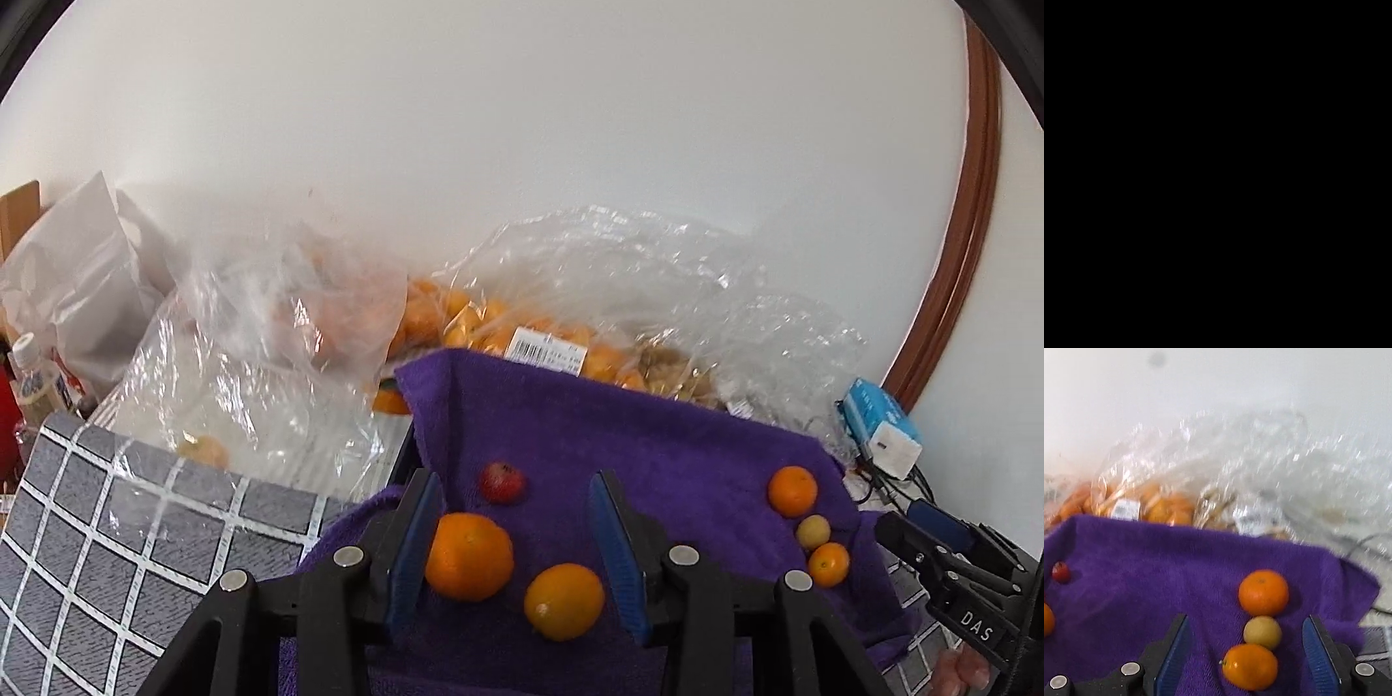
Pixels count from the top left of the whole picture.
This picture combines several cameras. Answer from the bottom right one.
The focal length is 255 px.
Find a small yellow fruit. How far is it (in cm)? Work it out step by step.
Location: (1262, 632)
Edges: (1245, 626), (1281, 636)
Size in pixels = sqrt((1281 - 1245)^2 + (636 - 626)^2) = 37 px
True size ≈ 2.7 cm
Distance from the camera = focal length * true size / size in pixels = 255 * 2.7 / 37 = 18.6 cm
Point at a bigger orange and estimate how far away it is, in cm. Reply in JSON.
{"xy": [1264, 593], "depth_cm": 19.6}
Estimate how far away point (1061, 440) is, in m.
0.365
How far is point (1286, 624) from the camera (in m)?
0.201
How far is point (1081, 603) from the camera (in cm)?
20.9
